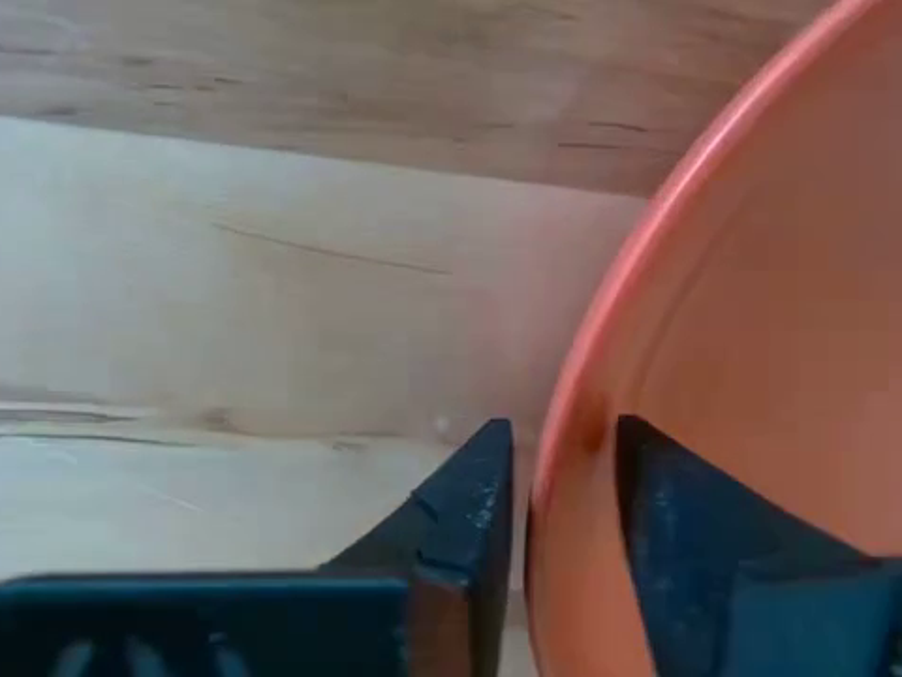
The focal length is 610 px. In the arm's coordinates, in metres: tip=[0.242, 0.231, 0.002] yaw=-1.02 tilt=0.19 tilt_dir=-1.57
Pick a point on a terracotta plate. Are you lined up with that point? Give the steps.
Terracotta plate: at (837, 283)
Spot straight below the gripper: (569, 444)
Error right in the picture ~ 0.057 m
Error up in the picture ~ 0.022 m
Picture right, in the arm's axes = (cos(yaw), sin(yaw)) = (cos(-1.02), sin(-1.02)) = (0.523, -0.852)
Picture up, in the arm's axes = (-sin(yaw), cos(yaw)) = (0.852, 0.523)
Move = error right * picture right + error up * picture up = 0.057 * (0.523, -0.852) + 0.022 * (0.852, 0.523) = (0.049, -0.037) m
New position = tip + move = (0.242, 0.231) + (0.049, -0.037) = (0.291, 0.194) m
Length of the move = sqrt(0.049**2 + (-0.037)**2) = 0.061 m
Lined up (within 0.02 m)? 0.061 >= 0.02, so no
